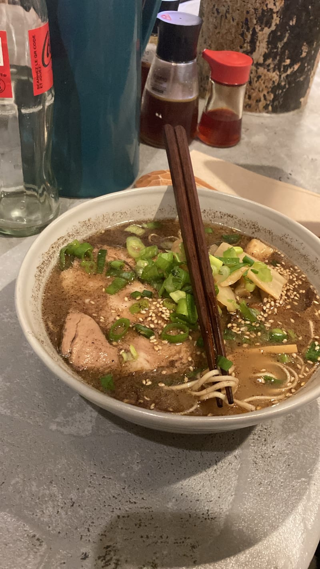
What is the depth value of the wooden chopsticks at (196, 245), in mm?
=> Around 393 mm
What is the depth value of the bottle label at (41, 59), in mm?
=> Around 419 mm
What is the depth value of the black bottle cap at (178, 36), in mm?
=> Around 537 mm
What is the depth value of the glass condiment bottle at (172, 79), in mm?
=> Around 565 mm
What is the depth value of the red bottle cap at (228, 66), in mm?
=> Around 575 mm
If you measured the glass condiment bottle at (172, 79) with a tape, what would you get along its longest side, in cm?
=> Around 14.2 cm
